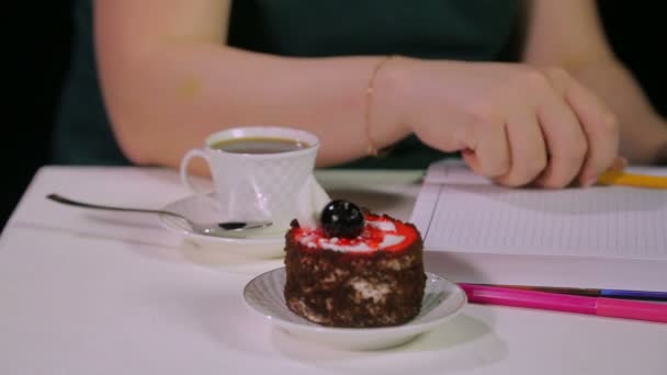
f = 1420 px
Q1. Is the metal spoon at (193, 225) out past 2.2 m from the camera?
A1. no

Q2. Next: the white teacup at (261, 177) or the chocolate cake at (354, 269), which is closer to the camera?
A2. the chocolate cake

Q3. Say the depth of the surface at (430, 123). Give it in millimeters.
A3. 1019 mm

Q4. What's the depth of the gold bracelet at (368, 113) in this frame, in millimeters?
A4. 1069 mm

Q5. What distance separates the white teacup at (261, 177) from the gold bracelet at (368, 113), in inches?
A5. 6.8 in

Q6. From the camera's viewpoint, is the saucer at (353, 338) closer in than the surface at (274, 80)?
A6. yes

